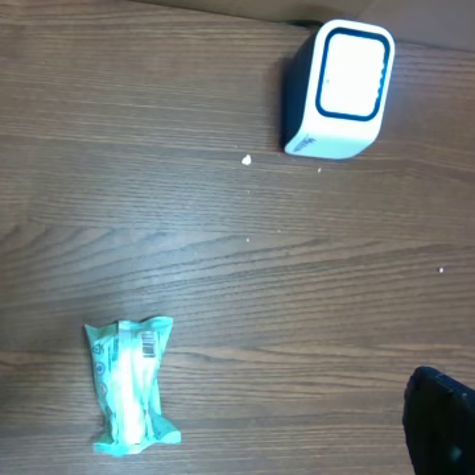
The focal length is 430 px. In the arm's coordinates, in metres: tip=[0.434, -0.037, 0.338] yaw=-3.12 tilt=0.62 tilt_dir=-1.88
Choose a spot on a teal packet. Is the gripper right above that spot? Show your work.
Teal packet: pixel (128, 342)
Spot straight below the gripper: (94, 314)
Error right in the picture ≈ 0.030 m
Error up in the picture ≈ -0.025 m
Picture right, in the arm's axes = (cos(yaw), sin(yaw)) = (cos(-3.12), sin(-3.12)) = (-1.000, -0.022)
Picture up, in the arm's axes = (-sin(yaw), cos(yaw)) = (0.022, -1.000)
Move = error right * picture right + error up * picture up = 0.030 * (-1.000, -0.022) + (-0.025) * (0.022, -1.000) = (-0.031, 0.024) m
New position = tip + move = (0.434, -0.037) + (-0.031, 0.024) = (0.403, -0.013) m
Distance to move = sqrt((-0.031)^2 + 0.024^2) = 0.039 m
Lined up (within 0.02 m)? 0.039 >= 0.02, so no
